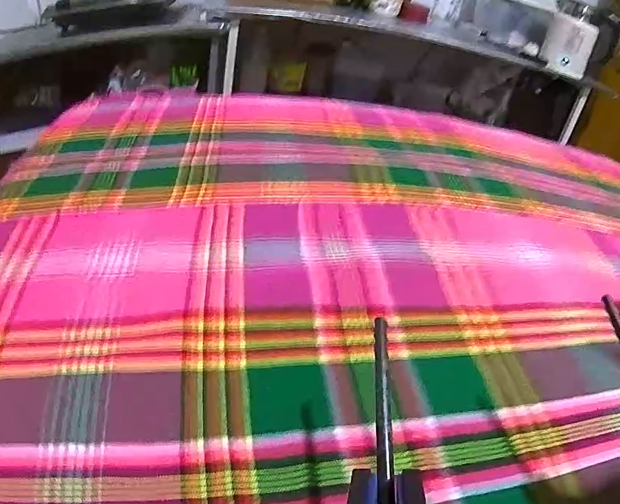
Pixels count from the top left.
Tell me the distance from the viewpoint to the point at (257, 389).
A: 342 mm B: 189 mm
B
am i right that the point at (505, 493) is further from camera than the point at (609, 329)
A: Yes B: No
B
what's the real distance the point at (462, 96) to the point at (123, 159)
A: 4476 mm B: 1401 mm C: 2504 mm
B
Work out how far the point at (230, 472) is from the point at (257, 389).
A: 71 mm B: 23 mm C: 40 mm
C
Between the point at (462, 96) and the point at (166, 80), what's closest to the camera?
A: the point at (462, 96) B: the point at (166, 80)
B
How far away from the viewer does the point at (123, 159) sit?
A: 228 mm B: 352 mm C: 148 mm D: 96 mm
B
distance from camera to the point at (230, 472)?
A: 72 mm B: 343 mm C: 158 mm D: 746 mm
C
